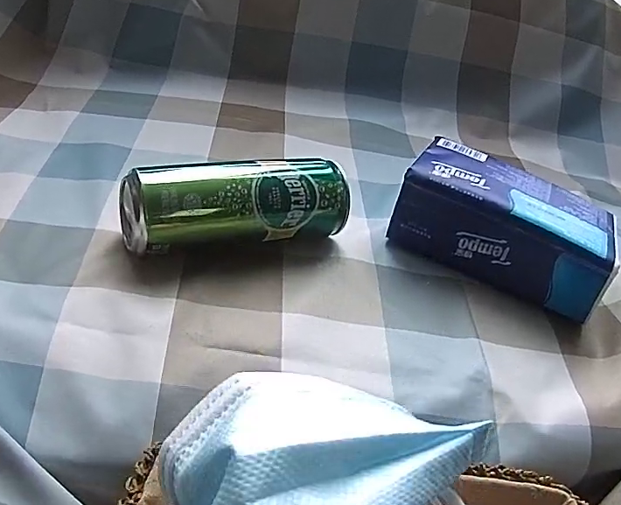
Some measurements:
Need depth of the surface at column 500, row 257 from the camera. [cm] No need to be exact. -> That's 44 cm.
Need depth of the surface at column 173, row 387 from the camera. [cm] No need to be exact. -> That's 33 cm.
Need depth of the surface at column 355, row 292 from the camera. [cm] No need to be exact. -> That's 41 cm.
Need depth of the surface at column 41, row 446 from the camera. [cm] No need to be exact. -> That's 29 cm.
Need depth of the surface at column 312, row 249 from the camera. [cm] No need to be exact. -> That's 44 cm.
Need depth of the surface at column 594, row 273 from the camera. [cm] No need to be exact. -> That's 42 cm.
